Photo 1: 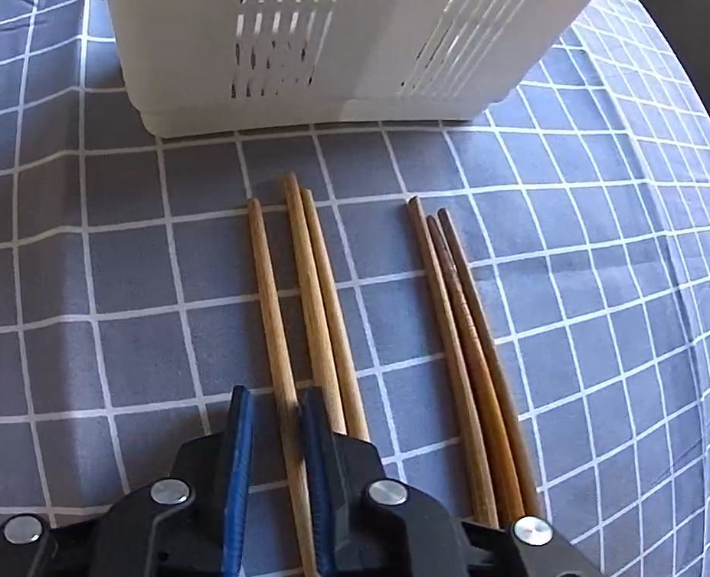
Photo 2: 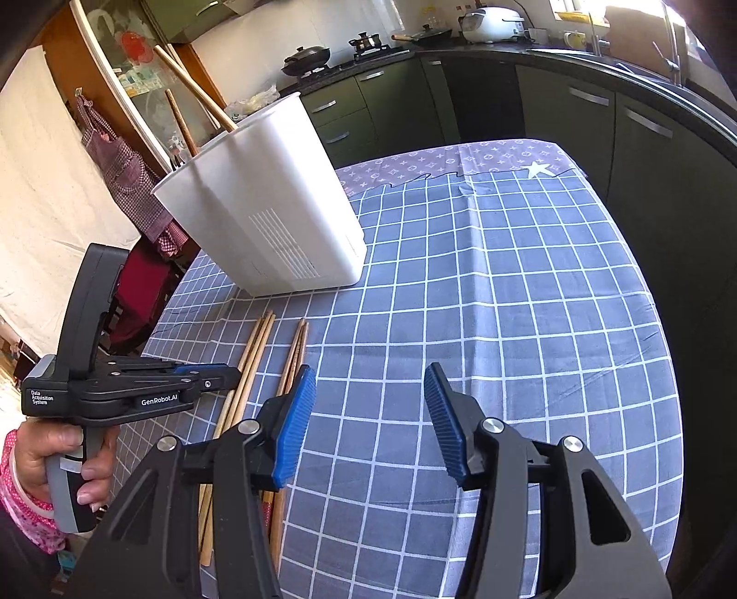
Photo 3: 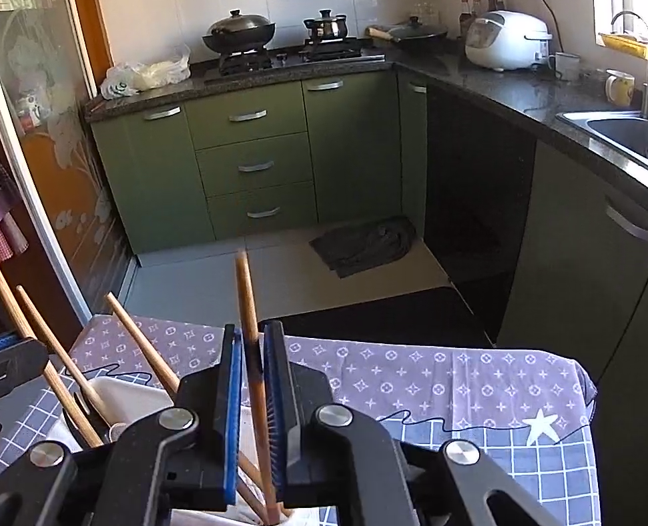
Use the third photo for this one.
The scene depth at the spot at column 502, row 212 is 42 inches.
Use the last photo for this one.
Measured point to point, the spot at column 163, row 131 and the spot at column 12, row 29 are 29 inches apart.
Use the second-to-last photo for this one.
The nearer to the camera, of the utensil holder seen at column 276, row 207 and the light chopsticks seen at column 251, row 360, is the utensil holder.
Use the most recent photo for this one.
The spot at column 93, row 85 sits 58 inches from the camera.
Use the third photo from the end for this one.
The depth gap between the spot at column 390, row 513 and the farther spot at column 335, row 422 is 2 inches.
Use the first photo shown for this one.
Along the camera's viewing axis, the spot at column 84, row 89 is 5 inches out.
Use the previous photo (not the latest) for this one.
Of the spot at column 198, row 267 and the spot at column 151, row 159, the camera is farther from the spot at column 151, row 159.
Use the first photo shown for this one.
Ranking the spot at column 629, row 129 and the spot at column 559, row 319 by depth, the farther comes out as the spot at column 629, row 129.
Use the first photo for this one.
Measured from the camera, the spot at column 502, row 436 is 6 inches away.
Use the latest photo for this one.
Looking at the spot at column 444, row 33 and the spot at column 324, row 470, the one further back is the spot at column 444, row 33.
